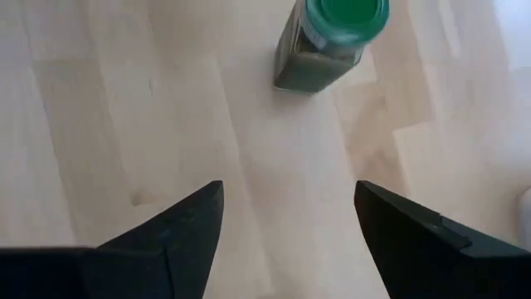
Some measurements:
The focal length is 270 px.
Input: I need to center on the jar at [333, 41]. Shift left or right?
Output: I'm going with right.
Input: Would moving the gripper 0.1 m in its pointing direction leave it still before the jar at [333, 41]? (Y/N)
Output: N
